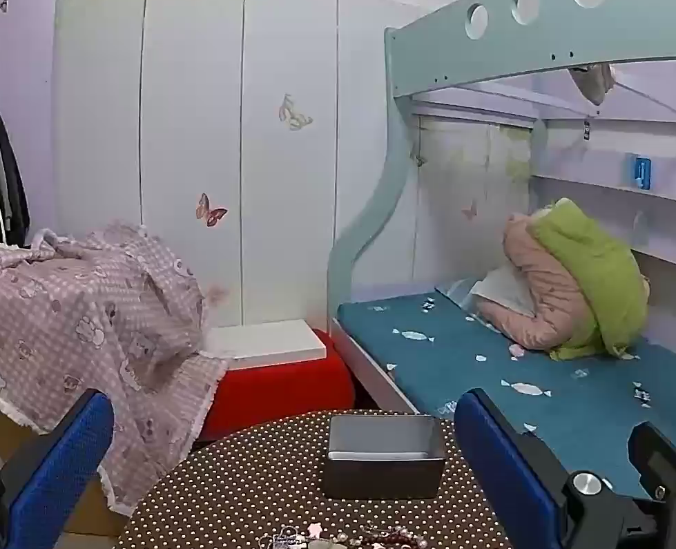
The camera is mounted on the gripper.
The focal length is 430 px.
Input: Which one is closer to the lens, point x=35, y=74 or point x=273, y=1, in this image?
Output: point x=35, y=74
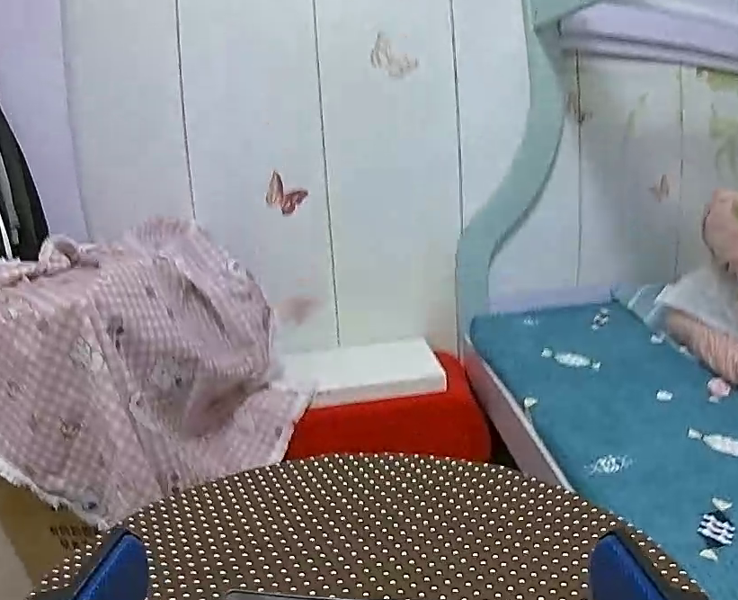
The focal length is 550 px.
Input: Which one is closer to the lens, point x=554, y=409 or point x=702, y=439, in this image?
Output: point x=702, y=439
